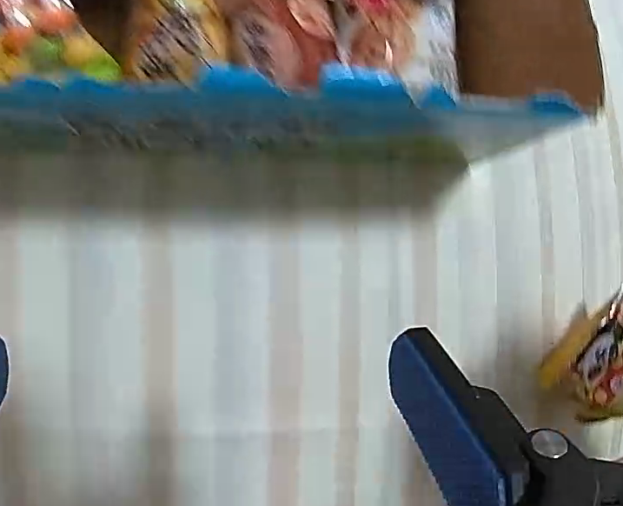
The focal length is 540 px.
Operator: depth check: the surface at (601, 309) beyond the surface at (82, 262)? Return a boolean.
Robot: true
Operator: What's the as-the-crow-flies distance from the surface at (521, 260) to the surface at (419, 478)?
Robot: approx. 142 millimeters
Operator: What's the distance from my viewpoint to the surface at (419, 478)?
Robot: approx. 291 millimeters
